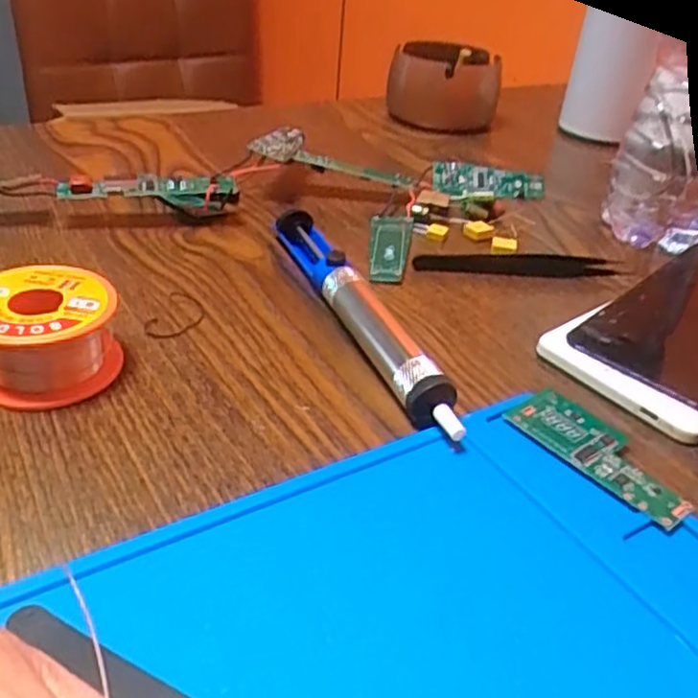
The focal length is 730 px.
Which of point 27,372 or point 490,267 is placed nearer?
point 27,372

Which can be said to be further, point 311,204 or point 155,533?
point 311,204

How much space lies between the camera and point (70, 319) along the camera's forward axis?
10.11 inches

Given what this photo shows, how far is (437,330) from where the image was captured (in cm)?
32.5

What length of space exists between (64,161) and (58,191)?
10.1cm

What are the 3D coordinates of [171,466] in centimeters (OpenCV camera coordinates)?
(-5.8, 3.9, 24.1)

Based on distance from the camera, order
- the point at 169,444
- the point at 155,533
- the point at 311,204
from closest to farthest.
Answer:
the point at 155,533
the point at 169,444
the point at 311,204

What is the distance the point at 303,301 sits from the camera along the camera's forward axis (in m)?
0.339

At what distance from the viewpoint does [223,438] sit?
0.255 metres

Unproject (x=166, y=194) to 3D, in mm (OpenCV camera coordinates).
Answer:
(-97, -82, 389)

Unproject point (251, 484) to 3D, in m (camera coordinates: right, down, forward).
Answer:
(-0.031, 0.044, 0.236)

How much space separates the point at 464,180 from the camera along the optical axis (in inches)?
18.15

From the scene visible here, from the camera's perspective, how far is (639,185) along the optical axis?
40.3 cm

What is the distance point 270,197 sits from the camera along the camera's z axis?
0.441 meters

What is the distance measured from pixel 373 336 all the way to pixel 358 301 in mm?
20

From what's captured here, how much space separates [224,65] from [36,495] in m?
1.229

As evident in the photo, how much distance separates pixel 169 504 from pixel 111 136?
0.339 meters

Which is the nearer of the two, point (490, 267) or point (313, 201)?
point (490, 267)

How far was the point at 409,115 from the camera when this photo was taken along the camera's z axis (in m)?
0.583

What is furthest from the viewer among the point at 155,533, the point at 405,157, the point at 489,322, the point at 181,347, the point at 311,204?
the point at 405,157

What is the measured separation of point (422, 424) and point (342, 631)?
8.8 centimetres

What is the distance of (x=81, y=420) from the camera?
0.256m

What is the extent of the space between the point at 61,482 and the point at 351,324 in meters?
0.135
